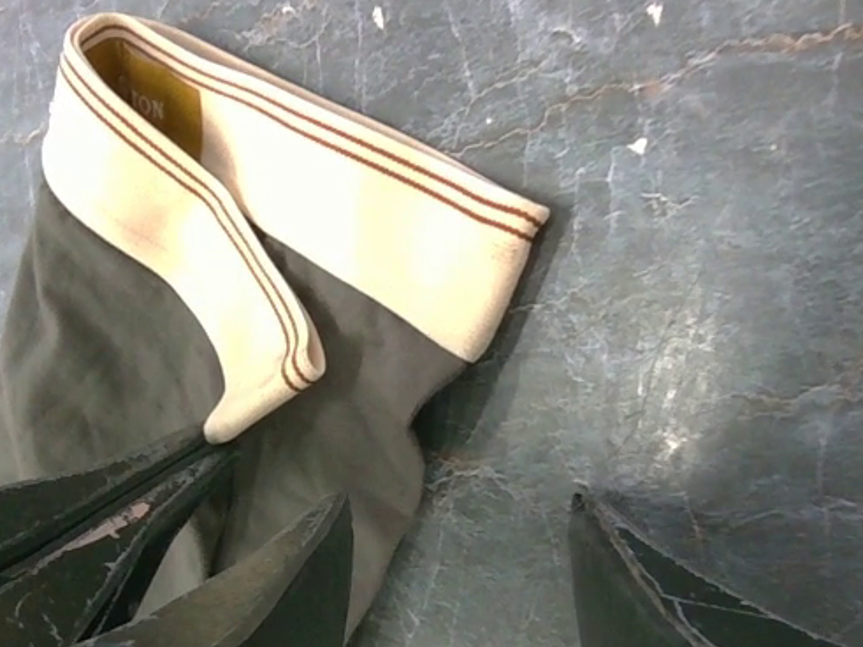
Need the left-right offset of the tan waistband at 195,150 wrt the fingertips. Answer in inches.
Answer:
2.9 inches to the left, approximately.
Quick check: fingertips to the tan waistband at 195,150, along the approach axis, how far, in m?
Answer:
Something like 0.106 meters.
